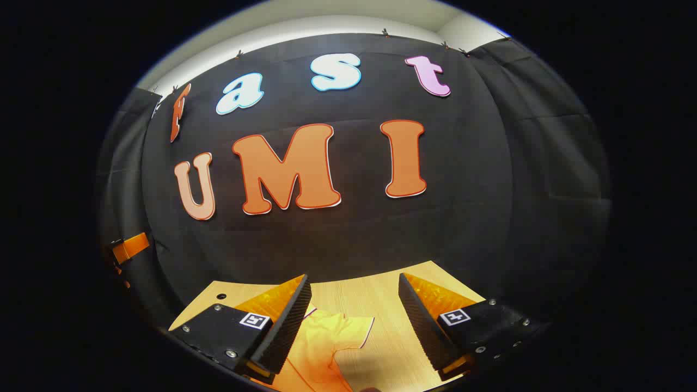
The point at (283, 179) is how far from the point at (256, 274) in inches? 19.2
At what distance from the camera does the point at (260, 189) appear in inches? 21.1
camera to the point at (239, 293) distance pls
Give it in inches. 22.0
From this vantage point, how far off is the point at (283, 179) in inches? 21.0
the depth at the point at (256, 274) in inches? 24.6
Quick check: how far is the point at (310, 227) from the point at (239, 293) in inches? 19.9
